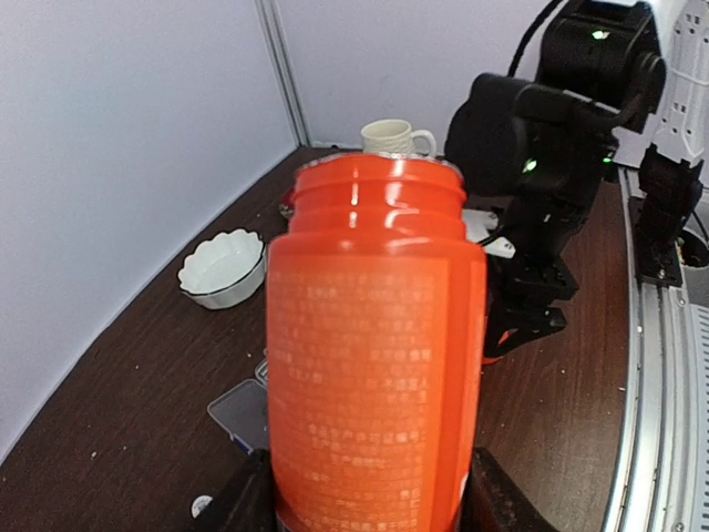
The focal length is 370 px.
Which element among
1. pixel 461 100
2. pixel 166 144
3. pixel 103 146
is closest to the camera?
pixel 103 146

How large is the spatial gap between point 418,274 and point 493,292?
0.218 meters

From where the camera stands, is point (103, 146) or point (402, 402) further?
point (103, 146)

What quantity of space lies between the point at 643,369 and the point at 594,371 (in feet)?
0.198

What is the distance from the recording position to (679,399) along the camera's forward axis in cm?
27.3

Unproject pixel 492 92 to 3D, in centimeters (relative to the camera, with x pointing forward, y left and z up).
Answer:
(17.3, -6.8, 9.8)

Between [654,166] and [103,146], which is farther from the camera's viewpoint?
[103,146]

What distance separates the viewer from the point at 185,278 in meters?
0.505

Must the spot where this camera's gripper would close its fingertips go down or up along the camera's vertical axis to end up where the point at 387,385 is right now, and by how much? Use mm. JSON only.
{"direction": "up", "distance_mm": 34}

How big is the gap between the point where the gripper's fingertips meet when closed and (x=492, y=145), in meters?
0.166

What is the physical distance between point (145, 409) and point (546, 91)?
50.8 centimetres

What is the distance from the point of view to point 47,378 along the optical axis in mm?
440

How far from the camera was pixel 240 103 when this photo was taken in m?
0.706

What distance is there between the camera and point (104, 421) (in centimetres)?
38.5

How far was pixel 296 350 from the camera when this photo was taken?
71mm

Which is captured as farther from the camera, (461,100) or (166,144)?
(461,100)

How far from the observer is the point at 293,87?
80.6 centimetres

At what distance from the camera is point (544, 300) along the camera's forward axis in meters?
0.259

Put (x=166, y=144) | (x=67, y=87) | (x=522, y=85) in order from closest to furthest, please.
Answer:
(x=522, y=85) → (x=67, y=87) → (x=166, y=144)

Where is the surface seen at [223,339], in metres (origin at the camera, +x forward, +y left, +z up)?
(0.456, 0.182, -0.081)

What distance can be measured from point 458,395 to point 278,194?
2.238ft

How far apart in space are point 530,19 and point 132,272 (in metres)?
0.809

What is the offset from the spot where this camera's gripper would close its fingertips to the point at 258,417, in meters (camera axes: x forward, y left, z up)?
(0.272, 0.112, -0.094)

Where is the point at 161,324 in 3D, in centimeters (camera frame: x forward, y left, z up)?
(50.0, 30.3, -7.0)

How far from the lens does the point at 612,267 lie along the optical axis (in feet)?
1.379

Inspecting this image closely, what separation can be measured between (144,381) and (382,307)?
484mm

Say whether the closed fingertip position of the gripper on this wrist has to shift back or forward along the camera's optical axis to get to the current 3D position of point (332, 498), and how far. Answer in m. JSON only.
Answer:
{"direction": "back", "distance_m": 0.026}
